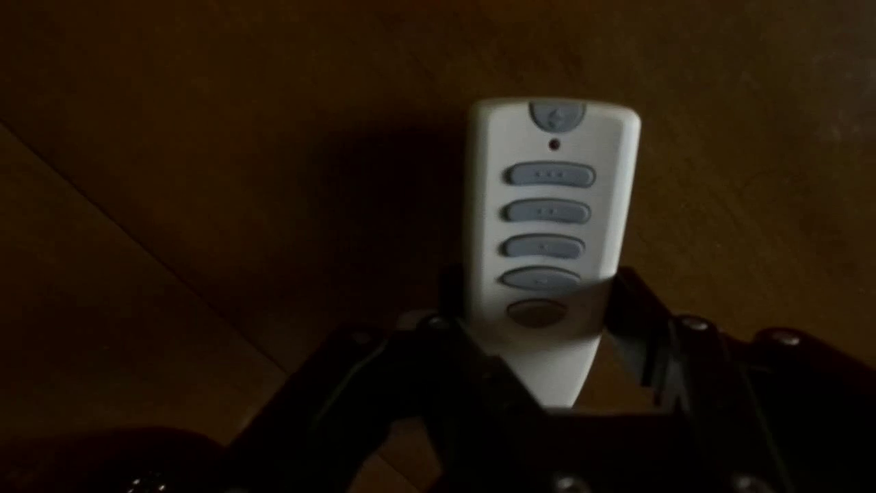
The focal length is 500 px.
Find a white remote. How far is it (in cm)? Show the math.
Pixel: (551, 230)
Edge pixels: (463, 241), (619, 261)
Size in the image = √((619 − 463)² + (261 − 241)²) = 157 px
True size ≈ 4.7 cm
Depth = focal length × true size / size in the image = 500 × 4.7 / 157 = 15.0 cm
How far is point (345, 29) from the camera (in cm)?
16.8
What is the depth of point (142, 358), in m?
0.227
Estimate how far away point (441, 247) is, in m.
0.199
